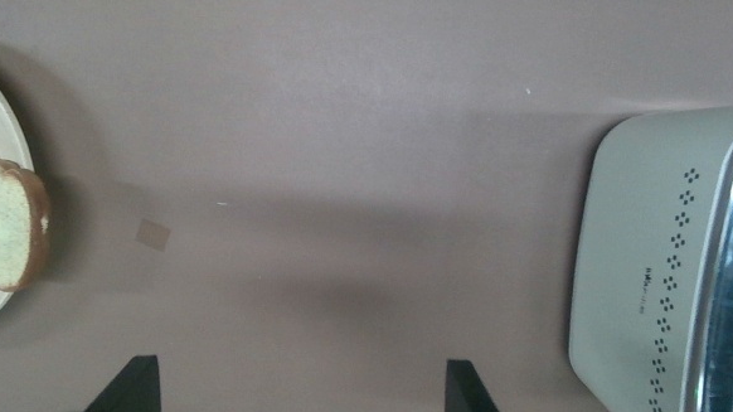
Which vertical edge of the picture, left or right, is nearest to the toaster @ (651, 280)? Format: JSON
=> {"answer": "right"}
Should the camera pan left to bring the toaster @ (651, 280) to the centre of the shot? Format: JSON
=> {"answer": "no"}
